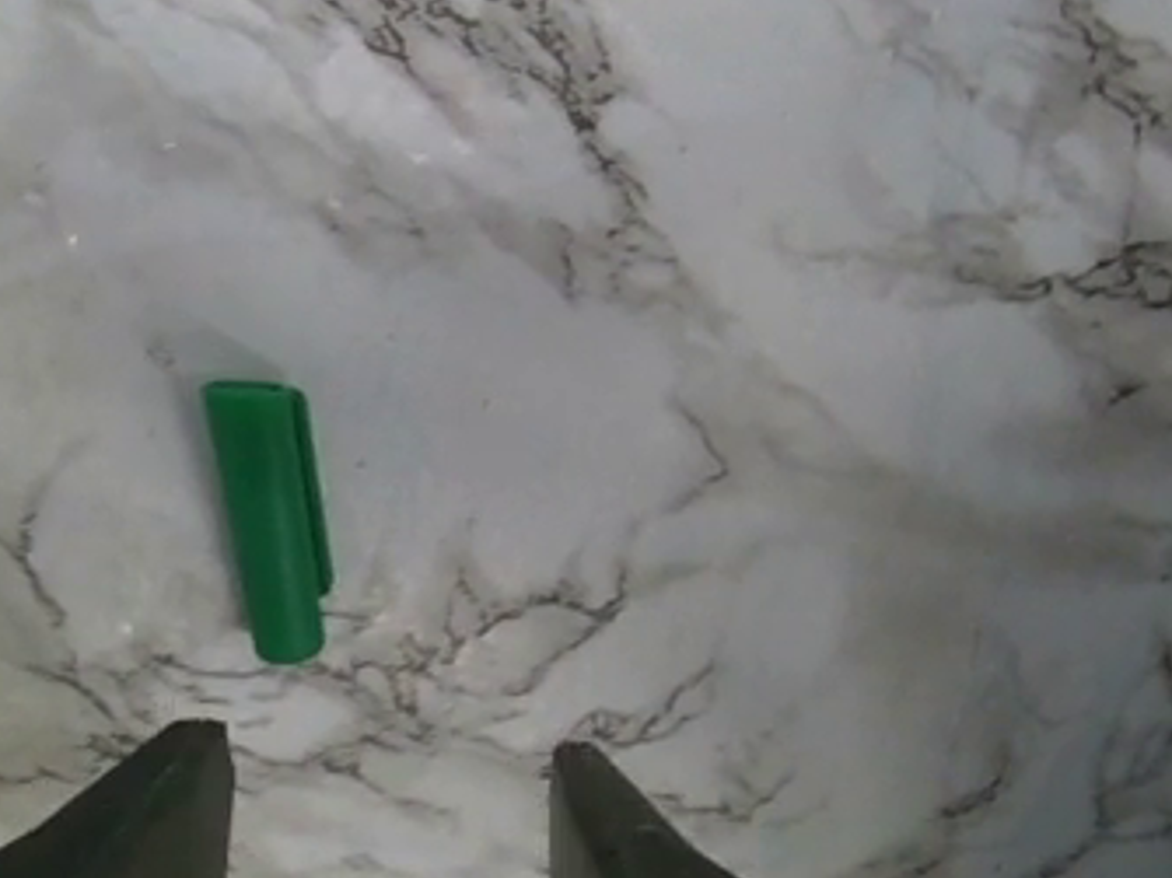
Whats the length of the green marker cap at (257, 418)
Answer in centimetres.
close to 4.2 cm
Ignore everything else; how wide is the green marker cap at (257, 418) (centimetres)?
About 1.4 cm across.
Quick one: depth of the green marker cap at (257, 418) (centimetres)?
The depth is 18.5 cm.
